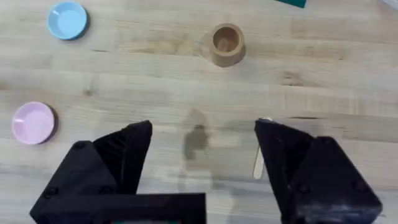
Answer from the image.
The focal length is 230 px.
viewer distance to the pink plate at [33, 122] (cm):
42.5
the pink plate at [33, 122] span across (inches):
3.2
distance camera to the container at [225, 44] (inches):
16.6
